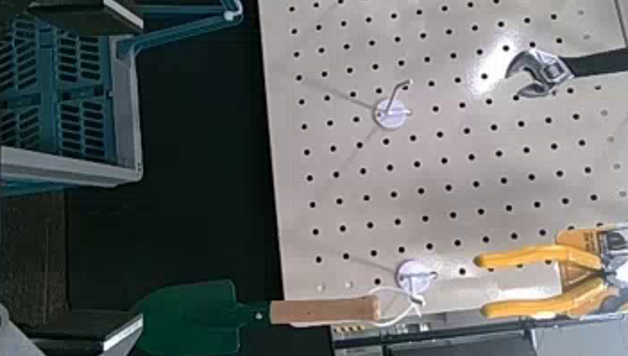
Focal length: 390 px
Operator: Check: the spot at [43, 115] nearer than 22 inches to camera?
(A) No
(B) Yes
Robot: B
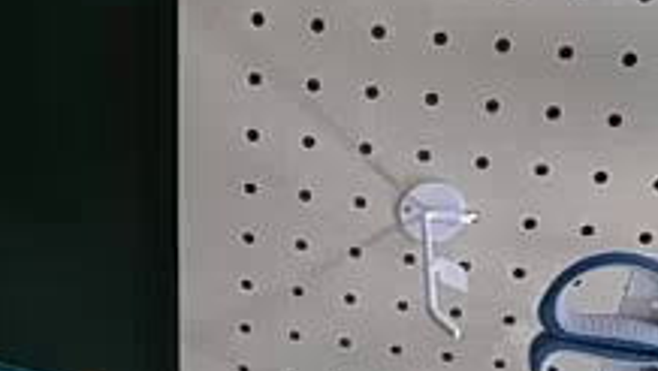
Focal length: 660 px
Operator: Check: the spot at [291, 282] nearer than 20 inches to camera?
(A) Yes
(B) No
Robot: A
